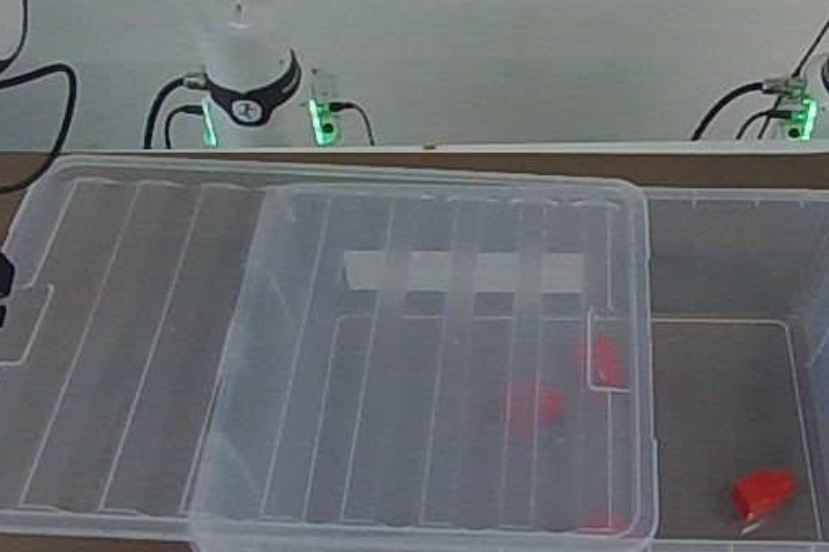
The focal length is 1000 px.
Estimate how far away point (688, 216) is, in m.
1.196
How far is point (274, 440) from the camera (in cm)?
79.8
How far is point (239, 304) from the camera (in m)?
0.876
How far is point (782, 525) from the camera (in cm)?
95.8
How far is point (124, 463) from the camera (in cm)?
77.8
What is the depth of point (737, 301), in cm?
111.6
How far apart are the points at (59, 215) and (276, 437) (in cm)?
32.8
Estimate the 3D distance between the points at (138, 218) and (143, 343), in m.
0.143
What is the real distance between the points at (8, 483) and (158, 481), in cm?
11.3
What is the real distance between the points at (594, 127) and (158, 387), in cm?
137.8
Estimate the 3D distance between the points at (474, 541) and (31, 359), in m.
0.413
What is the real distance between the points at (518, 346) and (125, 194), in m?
0.402
